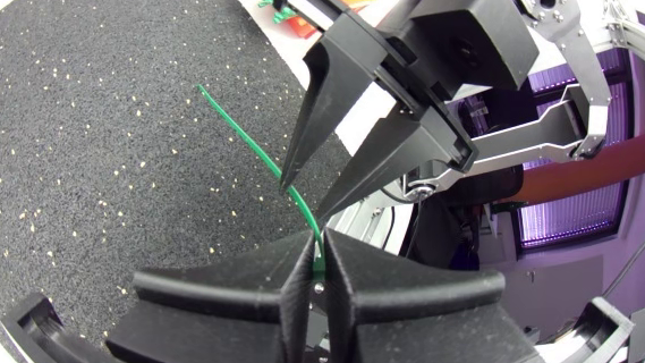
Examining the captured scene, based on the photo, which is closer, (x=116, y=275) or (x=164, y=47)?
(x=116, y=275)

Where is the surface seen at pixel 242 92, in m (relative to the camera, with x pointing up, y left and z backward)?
(0.124, 0.113, -0.332)

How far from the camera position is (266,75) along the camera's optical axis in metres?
0.368

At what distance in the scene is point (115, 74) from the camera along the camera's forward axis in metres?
0.206

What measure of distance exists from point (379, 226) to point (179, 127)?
0.372 m

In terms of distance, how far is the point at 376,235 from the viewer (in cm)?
46.2

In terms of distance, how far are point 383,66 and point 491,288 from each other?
11.7cm

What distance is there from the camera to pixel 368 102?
582mm

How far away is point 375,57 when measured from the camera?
0.111 meters

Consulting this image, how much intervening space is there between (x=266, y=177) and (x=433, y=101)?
0.842 feet

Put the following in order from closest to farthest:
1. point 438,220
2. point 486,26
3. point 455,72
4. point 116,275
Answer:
point 486,26
point 455,72
point 116,275
point 438,220

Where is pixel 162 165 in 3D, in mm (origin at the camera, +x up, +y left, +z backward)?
(16, 176, -244)

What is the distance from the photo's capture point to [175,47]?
26.5 centimetres

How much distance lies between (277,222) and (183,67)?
24.3 centimetres

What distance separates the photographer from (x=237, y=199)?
0.999 feet

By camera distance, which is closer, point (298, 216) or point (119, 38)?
point (119, 38)

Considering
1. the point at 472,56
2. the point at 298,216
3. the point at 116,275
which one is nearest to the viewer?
the point at 472,56

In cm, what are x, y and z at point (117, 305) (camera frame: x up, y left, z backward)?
(-13.2, 20.7, -17.7)

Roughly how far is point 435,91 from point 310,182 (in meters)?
0.287

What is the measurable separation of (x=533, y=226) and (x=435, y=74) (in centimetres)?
308.2

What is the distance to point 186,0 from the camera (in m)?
0.277

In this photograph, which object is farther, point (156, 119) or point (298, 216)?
point (298, 216)

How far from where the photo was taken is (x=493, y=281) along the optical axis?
0.040m
